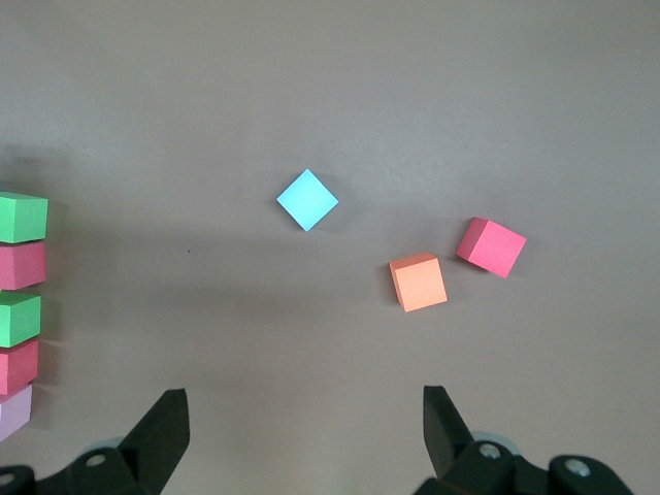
Q: To stack the green block at (24, 213) on top of the pink cube at (489, 244), which way across the picture must the green block at (24, 213) be moved, right or left?
A: Right
Q: Which side edge of the image, left or right, would the green block at (24, 213) reach first if pushed sideways along the shortest route out?
A: Left
Q: Suppose something hits the blue cube at (307, 201) on the side next to the pink cube at (489, 244). Does the blue cube at (307, 201) move right or left in the image?
A: Left
Q: Sweeping the neighbour cube at (416, 273) farther from the blue cube at (307, 201): fingers go on which side of the neighbour cube at (416, 273), left or right, in the camera view?
A: Left
